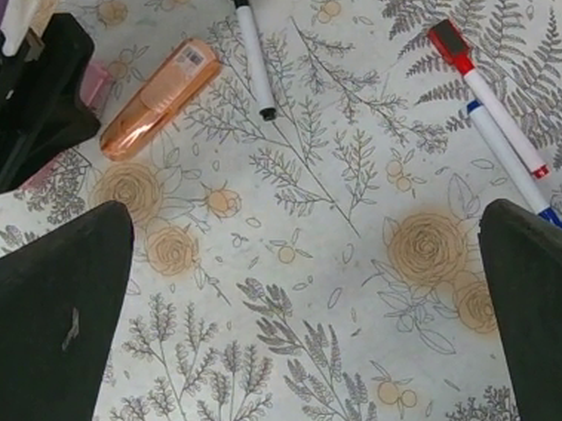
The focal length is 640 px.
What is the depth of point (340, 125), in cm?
37.2
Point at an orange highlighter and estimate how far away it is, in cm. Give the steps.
Position in the image: (186, 73)
Edges: (104, 153), (209, 48)
Size in pixels = √((209 - 104)² + (153 - 48)²) = 148 px
Physical size ≈ 8.5 cm
Distance = focal length · physical size / size in pixels = 640 · 8.5 / 148 = 36.8 cm
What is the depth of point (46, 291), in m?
0.102
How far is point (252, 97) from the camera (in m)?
0.380
